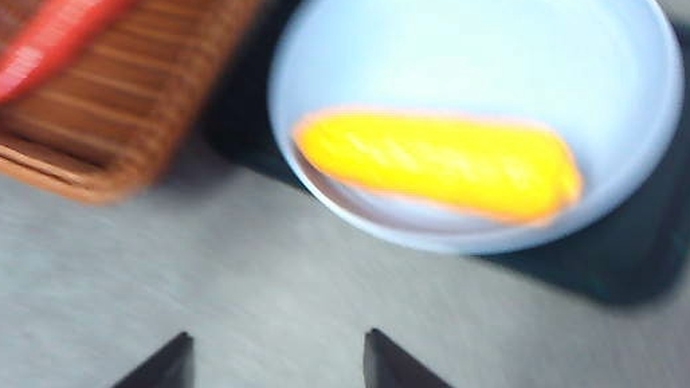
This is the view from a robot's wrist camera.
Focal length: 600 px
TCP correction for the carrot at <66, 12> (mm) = 135 left, then 46 up
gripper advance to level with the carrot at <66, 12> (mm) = 306
